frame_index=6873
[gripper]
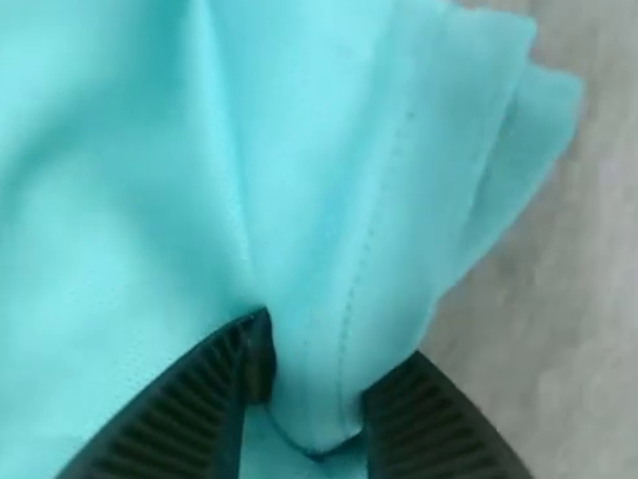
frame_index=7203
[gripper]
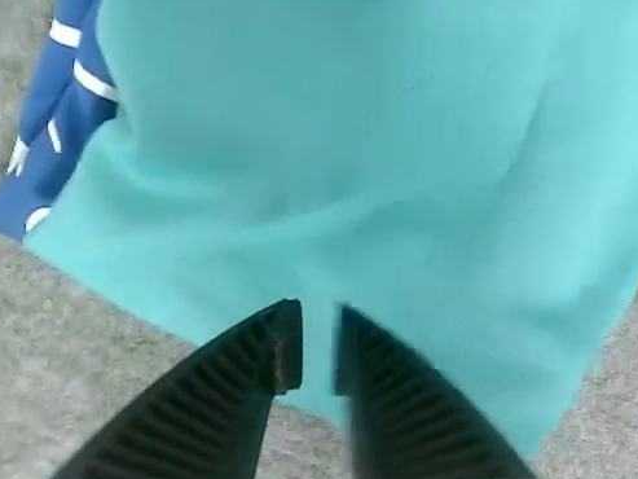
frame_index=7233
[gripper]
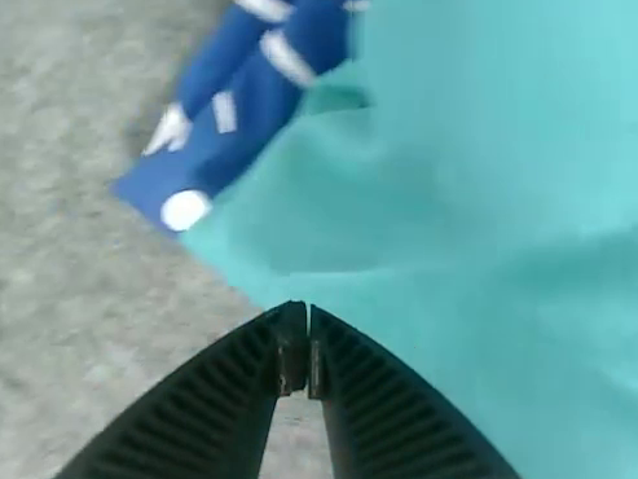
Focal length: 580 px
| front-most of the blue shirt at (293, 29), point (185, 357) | blue shirt at (293, 29) |
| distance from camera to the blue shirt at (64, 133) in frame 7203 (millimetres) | 167 |
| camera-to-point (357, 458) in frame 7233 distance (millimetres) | 89 |
